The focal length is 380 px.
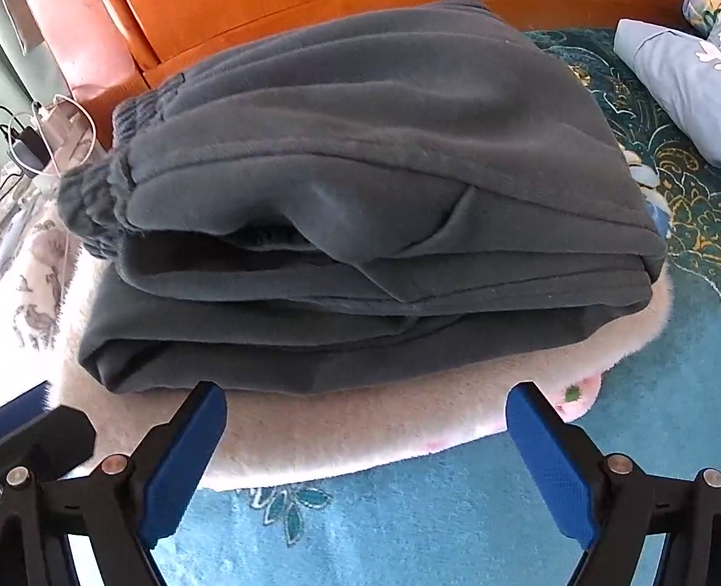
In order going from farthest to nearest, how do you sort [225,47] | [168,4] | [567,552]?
[225,47] → [168,4] → [567,552]

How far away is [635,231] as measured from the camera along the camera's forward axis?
97mm

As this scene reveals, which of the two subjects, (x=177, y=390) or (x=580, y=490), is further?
(x=177, y=390)

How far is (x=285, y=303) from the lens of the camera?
0.390 feet

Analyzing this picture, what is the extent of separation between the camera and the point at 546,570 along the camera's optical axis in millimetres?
160

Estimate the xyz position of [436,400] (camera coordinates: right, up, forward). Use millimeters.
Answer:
(26, -37, 124)

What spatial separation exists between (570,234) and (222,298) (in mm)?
105

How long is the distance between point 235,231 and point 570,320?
0.384ft

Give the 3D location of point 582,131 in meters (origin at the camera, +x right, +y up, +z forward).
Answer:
(0.079, 0.057, 0.110)

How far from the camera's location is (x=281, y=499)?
21.8 centimetres

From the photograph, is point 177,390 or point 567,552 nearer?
point 177,390

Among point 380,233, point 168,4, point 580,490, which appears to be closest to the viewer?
point 580,490

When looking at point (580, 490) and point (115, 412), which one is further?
point (115, 412)

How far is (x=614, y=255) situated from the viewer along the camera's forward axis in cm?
10.3

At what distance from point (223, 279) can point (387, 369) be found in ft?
0.197

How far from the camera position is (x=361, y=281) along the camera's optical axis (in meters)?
0.108

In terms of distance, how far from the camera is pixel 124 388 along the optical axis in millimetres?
120

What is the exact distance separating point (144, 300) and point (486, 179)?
0.115 metres

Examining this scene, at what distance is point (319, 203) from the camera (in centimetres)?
9.0

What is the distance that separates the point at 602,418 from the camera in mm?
200

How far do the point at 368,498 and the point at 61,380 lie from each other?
18.4cm

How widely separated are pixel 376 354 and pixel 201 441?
62mm

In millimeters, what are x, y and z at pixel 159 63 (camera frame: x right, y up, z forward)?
(-313, 352, 450)
